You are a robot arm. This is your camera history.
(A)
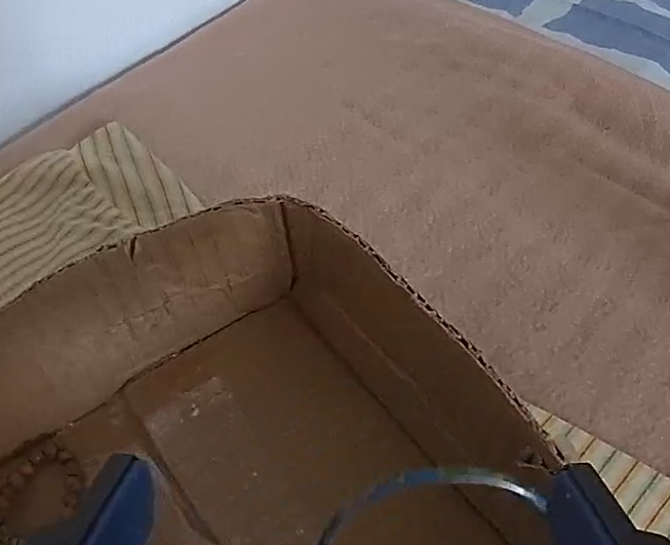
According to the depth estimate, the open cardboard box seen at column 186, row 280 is 23.0 cm from the camera.
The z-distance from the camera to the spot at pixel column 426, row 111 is 36.5 cm.
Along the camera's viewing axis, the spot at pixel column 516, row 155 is 33.8 cm out.
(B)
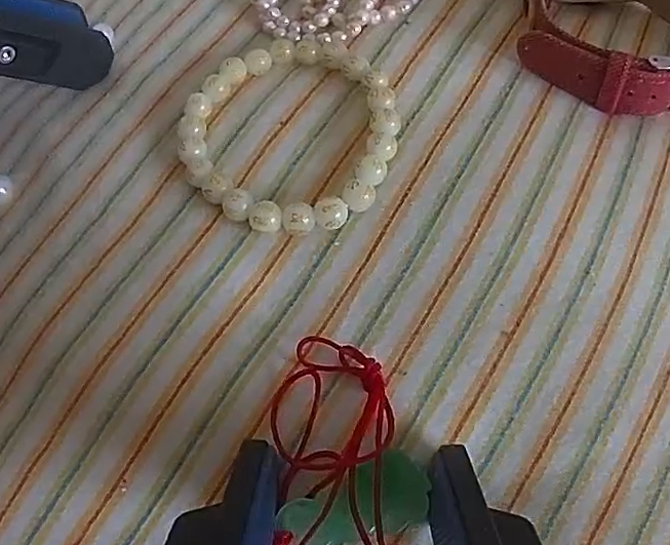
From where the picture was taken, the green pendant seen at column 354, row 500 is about 12.0 cm away.
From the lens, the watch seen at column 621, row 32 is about 17.3 cm away.
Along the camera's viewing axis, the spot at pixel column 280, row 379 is 13.3 cm out.
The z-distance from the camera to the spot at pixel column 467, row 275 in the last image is 14.1 cm.
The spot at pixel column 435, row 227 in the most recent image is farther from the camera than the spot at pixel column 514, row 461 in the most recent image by 2.4 cm.
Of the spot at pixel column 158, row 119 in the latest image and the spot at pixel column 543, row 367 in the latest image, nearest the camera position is the spot at pixel column 543, row 367 in the latest image.
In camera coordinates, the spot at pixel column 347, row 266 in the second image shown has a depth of 14.4 cm.
